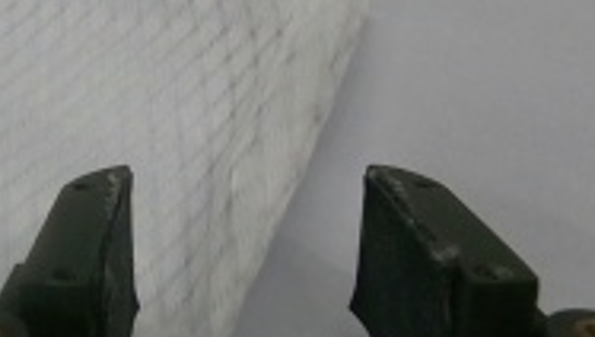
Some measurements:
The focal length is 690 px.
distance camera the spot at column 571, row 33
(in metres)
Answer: 0.158 metres
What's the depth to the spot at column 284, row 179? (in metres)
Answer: 0.130 metres
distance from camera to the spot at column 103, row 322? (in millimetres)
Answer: 71 millimetres
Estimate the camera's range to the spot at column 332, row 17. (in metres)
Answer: 0.157 metres
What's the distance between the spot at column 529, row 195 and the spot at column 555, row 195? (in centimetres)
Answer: 0.5 centimetres
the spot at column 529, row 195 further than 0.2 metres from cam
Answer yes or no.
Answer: no
